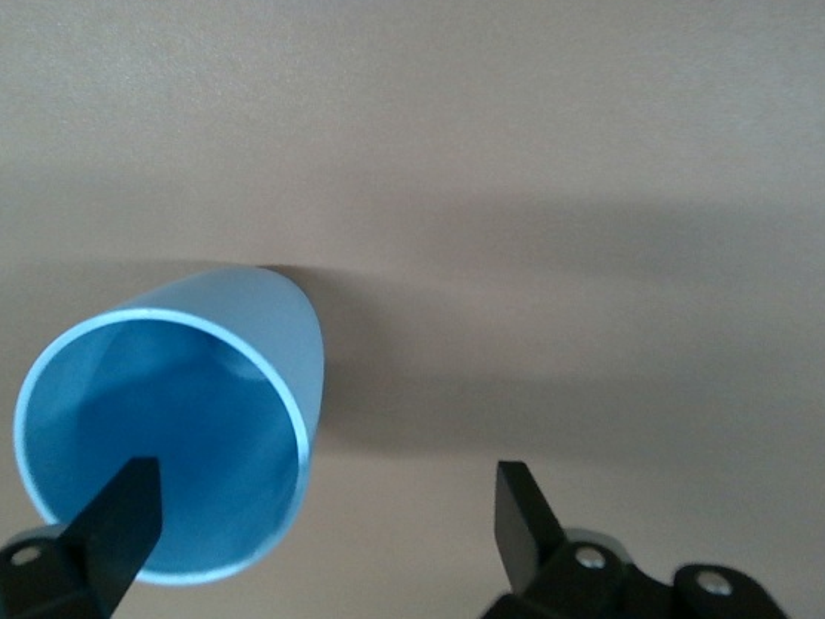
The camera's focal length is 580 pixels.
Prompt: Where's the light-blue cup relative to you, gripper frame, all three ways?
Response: left 6.2 cm / up 0.4 cm / forward 8.1 cm

